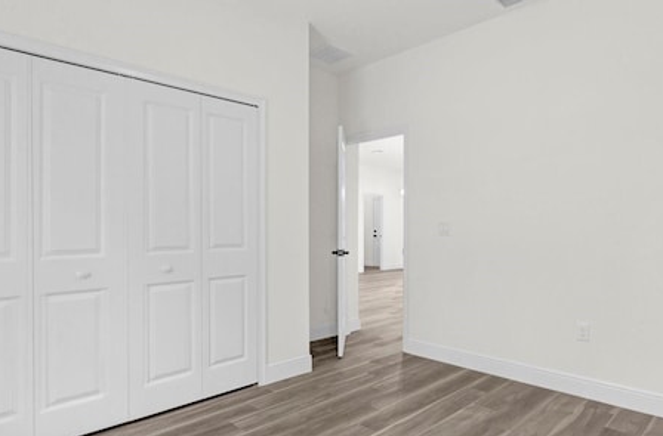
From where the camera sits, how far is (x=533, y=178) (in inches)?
133

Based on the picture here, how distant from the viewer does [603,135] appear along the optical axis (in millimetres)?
3021

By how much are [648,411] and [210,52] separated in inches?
154

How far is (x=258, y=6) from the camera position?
335 cm

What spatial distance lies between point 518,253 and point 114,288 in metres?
3.02

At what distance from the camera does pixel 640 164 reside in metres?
2.85

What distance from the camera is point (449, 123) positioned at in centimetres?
395

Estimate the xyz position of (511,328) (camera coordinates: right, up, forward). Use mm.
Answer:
(1509, -932, 3468)

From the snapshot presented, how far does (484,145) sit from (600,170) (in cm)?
94

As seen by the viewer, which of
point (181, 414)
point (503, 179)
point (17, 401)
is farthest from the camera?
point (503, 179)

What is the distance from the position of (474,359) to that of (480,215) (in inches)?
50.7

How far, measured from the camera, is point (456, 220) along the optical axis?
3.87 m

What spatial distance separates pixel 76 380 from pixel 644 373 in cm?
362

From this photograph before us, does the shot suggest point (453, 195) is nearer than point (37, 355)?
No

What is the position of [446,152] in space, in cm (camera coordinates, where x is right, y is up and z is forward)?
(109, 61, 397)

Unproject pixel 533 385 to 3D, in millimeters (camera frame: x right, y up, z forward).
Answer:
(1614, -1335, 3288)

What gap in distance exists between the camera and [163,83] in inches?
111

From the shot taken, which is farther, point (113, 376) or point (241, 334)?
point (241, 334)

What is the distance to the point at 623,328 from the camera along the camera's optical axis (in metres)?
2.89

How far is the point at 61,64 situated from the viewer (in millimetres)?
2428

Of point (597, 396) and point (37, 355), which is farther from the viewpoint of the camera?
point (597, 396)

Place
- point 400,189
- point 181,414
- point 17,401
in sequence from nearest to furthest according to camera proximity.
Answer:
point 17,401 < point 181,414 < point 400,189

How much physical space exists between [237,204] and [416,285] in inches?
78.4
